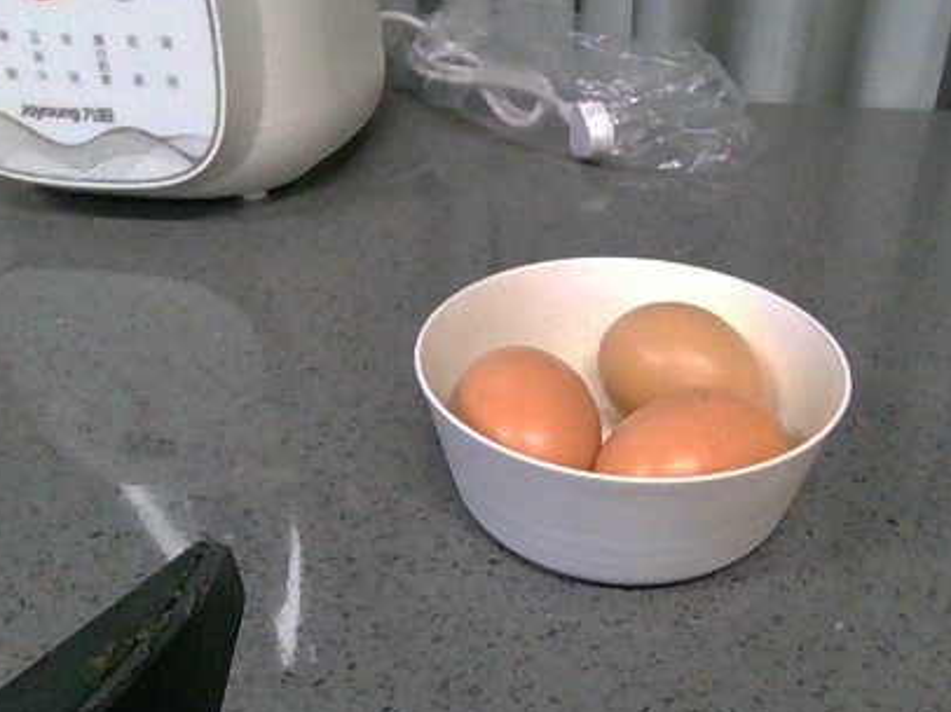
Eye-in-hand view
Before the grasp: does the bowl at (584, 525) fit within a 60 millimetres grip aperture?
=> no
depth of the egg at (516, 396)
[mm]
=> 250 millimetres
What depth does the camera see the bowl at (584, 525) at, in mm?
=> 227 millimetres
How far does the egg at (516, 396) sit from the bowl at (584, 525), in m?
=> 0.042 metres
